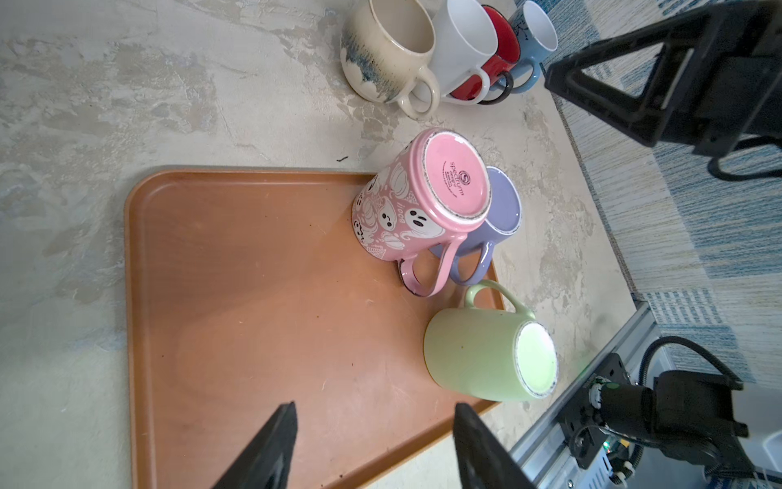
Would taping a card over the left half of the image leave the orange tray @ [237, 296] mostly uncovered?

no

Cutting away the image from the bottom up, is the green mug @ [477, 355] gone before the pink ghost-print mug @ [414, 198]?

yes

